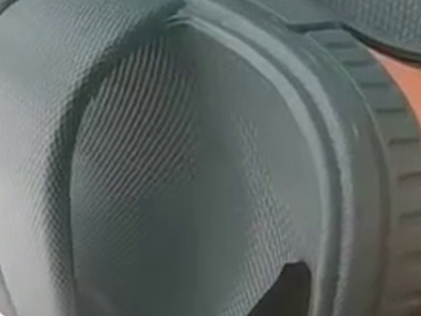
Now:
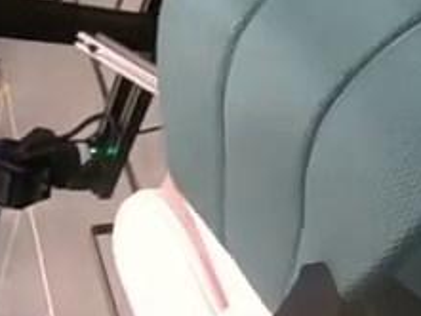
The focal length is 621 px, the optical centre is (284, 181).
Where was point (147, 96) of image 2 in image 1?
hidden
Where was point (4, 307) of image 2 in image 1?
out of view
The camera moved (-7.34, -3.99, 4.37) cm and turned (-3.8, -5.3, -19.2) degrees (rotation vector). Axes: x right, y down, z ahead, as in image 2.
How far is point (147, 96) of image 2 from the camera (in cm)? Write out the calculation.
In image 1: hidden, so can't triangulate
Depth ≈ 76.4 cm
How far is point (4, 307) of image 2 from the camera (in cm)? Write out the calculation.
In image 1: out of view, so can't triangulate
Depth ≈ 508.9 cm
